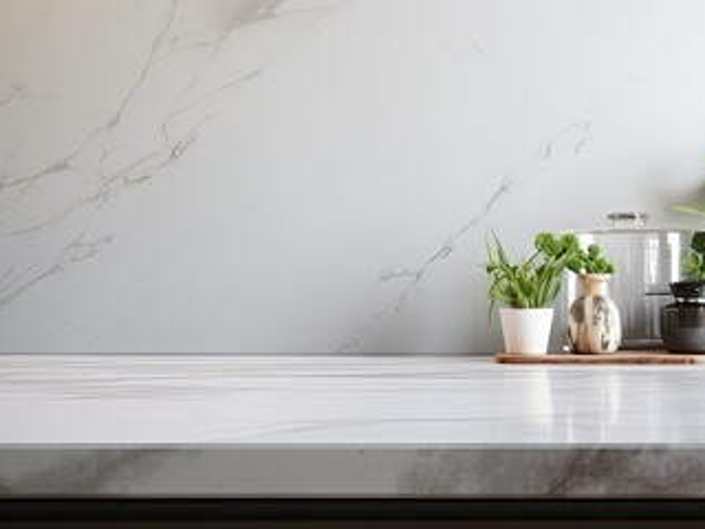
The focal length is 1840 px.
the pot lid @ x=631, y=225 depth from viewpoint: 3.34 m.
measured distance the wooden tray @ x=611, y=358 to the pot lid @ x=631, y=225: 0.30 m.
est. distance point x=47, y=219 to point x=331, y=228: 0.54 m.
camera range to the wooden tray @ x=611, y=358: 3.16 m.
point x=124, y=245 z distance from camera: 3.47 m.
